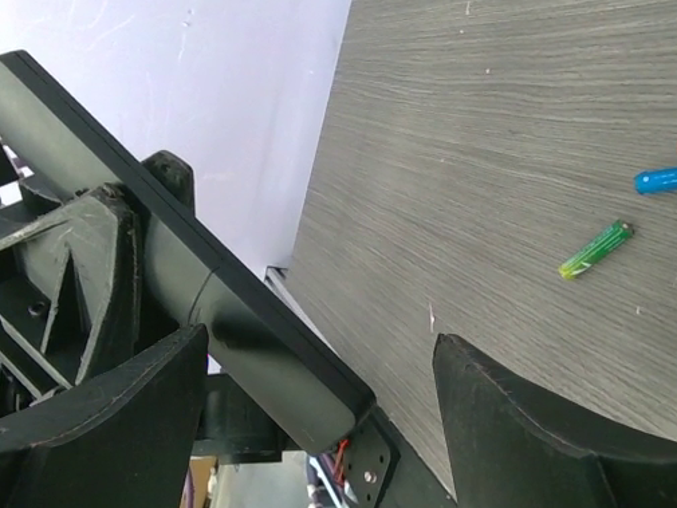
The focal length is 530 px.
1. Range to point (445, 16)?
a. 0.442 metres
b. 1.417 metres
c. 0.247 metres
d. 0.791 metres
a. 0.442 metres
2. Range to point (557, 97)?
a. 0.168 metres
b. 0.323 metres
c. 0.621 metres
b. 0.323 metres
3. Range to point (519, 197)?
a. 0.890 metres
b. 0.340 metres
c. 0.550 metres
b. 0.340 metres
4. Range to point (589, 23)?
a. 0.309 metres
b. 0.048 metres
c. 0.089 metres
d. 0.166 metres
a. 0.309 metres
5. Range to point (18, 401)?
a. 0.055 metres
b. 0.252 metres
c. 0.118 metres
b. 0.252 metres
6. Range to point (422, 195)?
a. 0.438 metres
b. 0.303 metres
a. 0.438 metres
